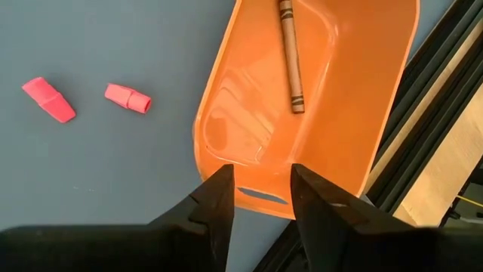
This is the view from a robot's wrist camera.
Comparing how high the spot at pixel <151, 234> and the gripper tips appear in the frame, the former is lower.
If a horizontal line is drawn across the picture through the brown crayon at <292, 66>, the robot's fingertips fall below it.
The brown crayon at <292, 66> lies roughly 0.098 m from the fingertips.
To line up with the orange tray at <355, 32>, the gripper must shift right.
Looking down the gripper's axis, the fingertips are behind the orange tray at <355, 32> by 0.097 m.
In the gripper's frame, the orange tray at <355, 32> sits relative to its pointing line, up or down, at 0.062 m up.
